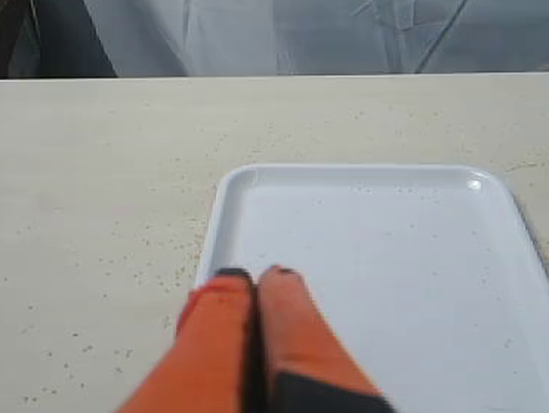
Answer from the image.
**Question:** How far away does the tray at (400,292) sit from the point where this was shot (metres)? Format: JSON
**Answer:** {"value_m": 0.437}

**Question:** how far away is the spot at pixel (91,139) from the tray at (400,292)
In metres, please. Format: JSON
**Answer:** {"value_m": 0.315}

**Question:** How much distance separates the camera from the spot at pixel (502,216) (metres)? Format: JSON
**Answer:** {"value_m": 0.493}

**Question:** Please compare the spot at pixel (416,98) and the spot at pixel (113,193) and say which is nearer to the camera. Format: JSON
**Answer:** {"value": "spot at pixel (113,193)"}

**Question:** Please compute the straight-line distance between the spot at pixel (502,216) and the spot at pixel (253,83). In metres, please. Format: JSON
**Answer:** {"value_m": 0.307}

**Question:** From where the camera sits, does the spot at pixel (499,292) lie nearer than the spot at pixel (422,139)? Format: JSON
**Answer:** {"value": true}

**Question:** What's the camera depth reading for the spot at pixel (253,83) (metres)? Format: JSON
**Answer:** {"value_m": 0.713}

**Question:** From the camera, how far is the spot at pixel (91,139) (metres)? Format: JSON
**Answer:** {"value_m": 0.622}

